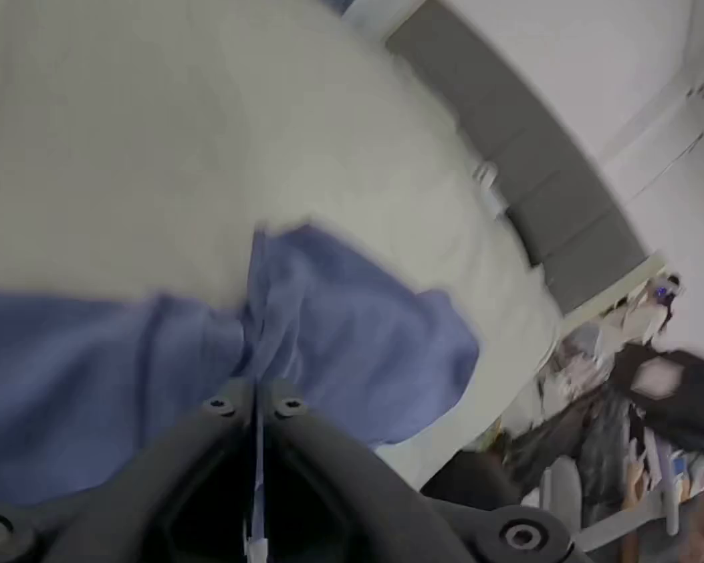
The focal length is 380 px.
### Any idea how far point (211, 9) is from point (93, 168)?
a: 430mm
b: 205mm
a

### camera to point (386, 20) distance pls
a: 1274mm
b: 851mm
c: 568mm
a

### If you measured straight from point (113, 228) to point (39, 140) with a ruler, what would you get?
a: 74mm
b: 132mm
c: 236mm
a

### distance from camera to point (211, 9)?
a: 101mm
b: 439mm
c: 211mm
b

### What is the depth separation between point (93, 168) and point (376, 255), the farther of the two?
a: 230mm
b: 157mm
c: 338mm
a

### How much is the distance from point (386, 20) to point (72, 156)?
a: 2438mm
b: 3983mm
c: 1493mm
c

